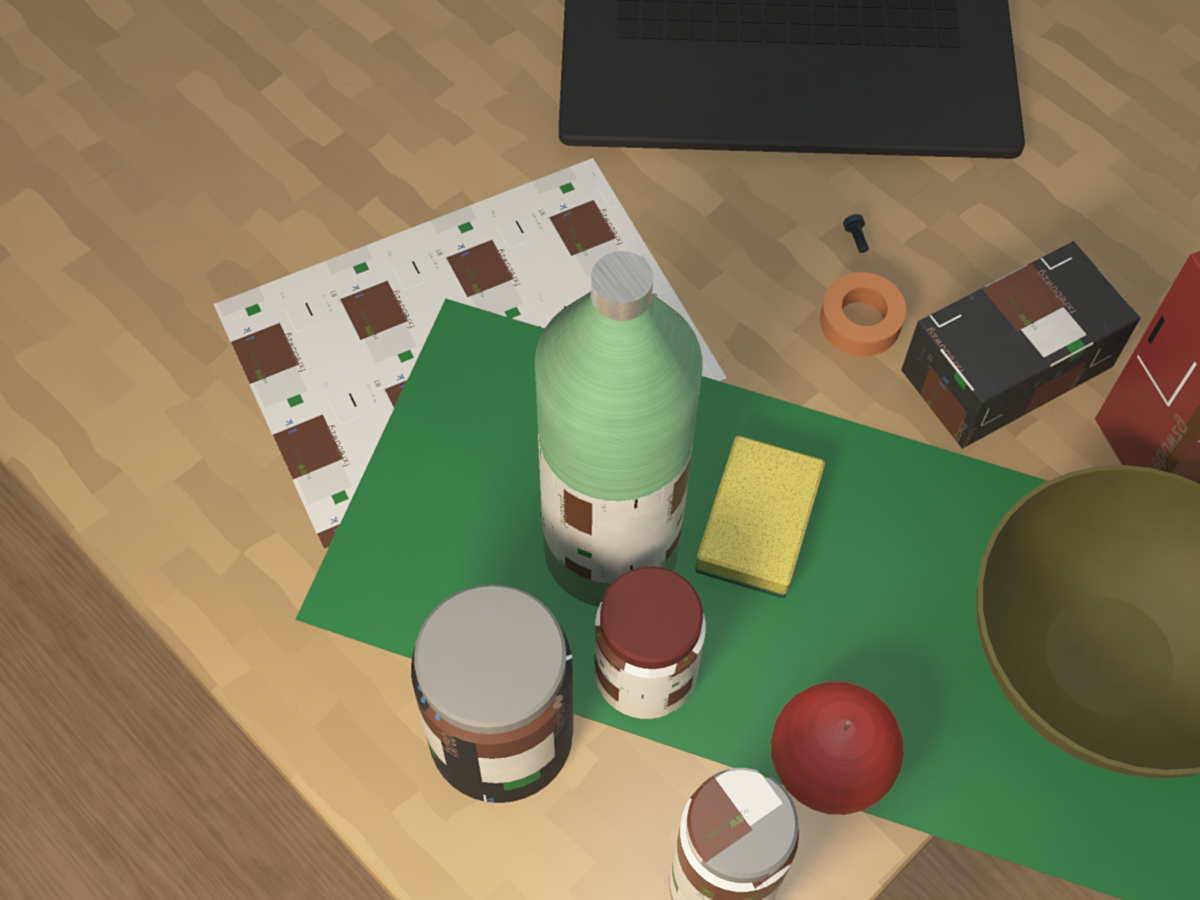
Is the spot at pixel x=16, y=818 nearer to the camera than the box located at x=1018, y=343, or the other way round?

the box located at x=1018, y=343

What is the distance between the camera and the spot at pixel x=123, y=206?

1176 mm

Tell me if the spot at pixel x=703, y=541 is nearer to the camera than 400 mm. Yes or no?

no

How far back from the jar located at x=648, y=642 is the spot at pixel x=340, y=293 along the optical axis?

226 mm

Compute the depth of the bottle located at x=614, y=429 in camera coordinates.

825 mm

